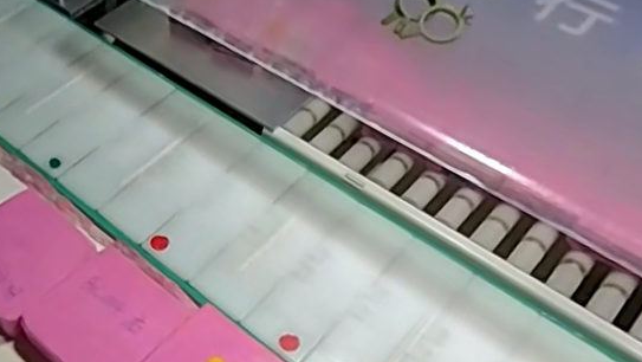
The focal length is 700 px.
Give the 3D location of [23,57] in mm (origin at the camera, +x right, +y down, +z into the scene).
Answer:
(-219, -93, 490)

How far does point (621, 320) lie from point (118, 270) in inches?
10.90

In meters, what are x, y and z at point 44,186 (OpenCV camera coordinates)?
(-0.176, 0.002, 0.424)

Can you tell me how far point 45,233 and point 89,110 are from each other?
0.372ft

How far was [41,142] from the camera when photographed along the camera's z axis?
17.27 inches

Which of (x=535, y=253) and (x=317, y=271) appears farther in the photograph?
(x=535, y=253)

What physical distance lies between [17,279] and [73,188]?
0.268ft

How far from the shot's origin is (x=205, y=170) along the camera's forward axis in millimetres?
438

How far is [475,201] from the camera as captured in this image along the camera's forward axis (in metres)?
0.469

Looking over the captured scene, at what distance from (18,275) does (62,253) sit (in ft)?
0.090

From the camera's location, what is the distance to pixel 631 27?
0.419 metres

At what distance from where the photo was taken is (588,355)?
39.6 centimetres

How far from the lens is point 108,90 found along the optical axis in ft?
1.566

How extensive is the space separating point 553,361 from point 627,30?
174 millimetres

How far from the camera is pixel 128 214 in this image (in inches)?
16.29

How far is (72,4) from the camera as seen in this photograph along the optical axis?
1.769ft

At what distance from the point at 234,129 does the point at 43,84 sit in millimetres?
142

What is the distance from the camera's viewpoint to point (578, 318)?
1.368 ft

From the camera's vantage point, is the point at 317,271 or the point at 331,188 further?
the point at 331,188

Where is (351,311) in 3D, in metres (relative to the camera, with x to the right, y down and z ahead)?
(0.014, 0.071, 0.391)
